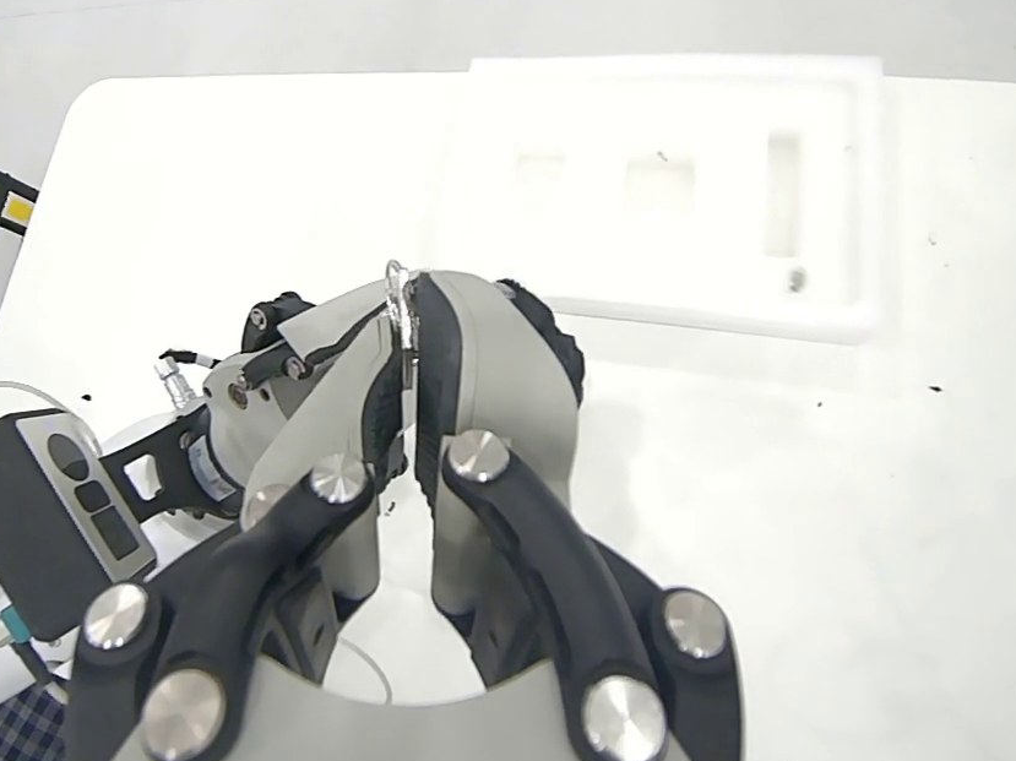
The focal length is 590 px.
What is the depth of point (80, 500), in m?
0.19
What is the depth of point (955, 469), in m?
0.36
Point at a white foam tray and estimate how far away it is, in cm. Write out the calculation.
Position in the image: (856, 206)
Edge pixels: (444, 186), (877, 201)
Size in pixels = sqrt((877 - 444)**2 + (201 - 186)**2) = 433 px
True size ~ 31.7 cm
Depth = focal length * true size / size in pixels = 590 * 31.7 / 433 = 43.2 cm
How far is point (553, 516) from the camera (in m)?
0.08
